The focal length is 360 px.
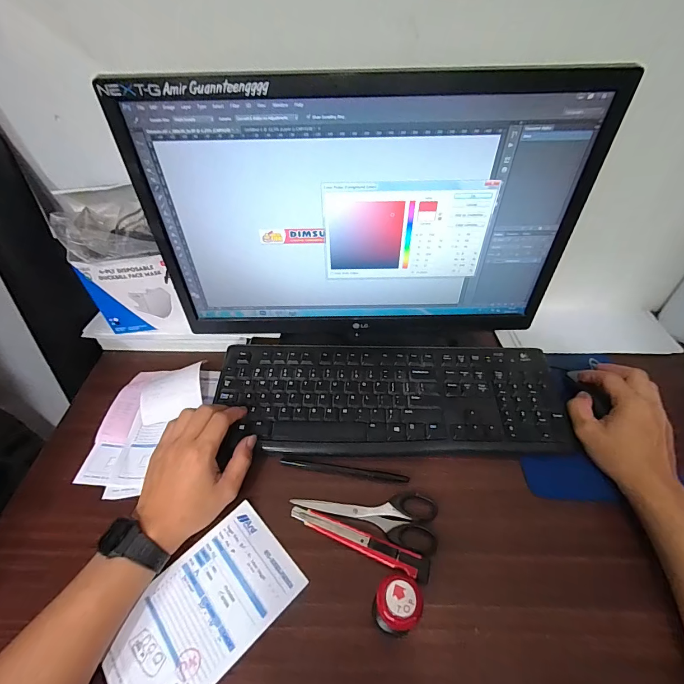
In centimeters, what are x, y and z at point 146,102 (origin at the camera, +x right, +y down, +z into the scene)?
(-16.1, -19.7, 29.3)

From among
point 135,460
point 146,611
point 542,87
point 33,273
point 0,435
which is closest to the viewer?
point 542,87

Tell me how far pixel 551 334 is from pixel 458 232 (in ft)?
0.980

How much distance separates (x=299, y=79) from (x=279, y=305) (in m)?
0.238

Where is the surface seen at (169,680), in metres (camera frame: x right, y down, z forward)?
(-0.142, 0.279, 0.293)

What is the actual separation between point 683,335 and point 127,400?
810mm

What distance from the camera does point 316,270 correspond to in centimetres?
43.9

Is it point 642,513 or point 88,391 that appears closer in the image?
point 642,513

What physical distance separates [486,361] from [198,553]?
16.06 inches

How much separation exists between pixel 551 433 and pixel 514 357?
11.0 centimetres

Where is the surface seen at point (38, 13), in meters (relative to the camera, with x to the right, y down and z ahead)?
(-0.290, -0.314, 0.341)

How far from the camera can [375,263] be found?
1.314 feet

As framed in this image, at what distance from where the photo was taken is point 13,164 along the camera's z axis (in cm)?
42.0

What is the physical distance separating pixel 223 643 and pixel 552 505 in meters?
0.351

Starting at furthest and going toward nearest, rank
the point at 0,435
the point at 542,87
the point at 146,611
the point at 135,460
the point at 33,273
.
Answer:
the point at 0,435 → the point at 33,273 → the point at 135,460 → the point at 146,611 → the point at 542,87

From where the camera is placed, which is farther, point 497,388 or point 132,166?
point 497,388

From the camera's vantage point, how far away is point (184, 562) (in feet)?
1.153

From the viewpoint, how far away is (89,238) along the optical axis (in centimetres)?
40.7

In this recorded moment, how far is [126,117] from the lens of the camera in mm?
301

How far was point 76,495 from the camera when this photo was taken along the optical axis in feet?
1.306

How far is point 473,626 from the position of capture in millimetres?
314

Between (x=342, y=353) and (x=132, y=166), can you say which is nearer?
(x=132, y=166)

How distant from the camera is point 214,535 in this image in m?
0.368
